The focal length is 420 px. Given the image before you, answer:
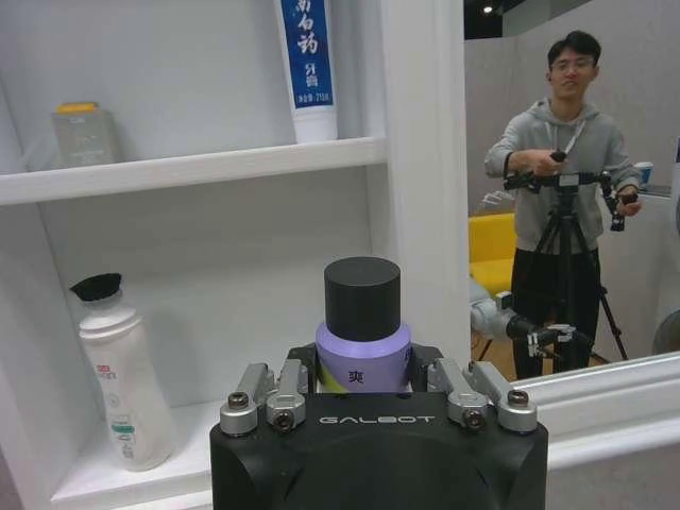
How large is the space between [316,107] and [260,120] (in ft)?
0.19

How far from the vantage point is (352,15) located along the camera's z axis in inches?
12.21

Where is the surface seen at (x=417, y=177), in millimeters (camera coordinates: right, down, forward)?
(47, -53, 264)

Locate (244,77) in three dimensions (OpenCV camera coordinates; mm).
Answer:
(-78, -149, 334)

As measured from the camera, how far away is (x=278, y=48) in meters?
0.33

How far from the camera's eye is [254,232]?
373 mm

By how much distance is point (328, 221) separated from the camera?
14.99 inches

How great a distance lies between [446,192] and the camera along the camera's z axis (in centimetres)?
26.9

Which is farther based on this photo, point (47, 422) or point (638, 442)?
point (638, 442)

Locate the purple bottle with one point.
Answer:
[361,320]

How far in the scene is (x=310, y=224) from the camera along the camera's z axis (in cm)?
37.9

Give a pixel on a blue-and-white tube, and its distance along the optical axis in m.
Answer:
(309,64), 0.306 m

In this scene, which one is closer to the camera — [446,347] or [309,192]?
[446,347]

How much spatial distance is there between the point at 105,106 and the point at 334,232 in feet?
0.69

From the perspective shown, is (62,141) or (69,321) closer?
(62,141)

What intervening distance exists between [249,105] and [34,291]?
0.710 feet

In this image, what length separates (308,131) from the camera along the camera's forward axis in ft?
1.03

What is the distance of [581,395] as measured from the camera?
32.4 centimetres

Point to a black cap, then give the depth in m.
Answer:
[98,287], 0.292 m

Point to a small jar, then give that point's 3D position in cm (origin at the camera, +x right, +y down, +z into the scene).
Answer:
[86, 132], at (-18.4, -9.3, 29.8)

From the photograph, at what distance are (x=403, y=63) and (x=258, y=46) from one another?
14.3cm
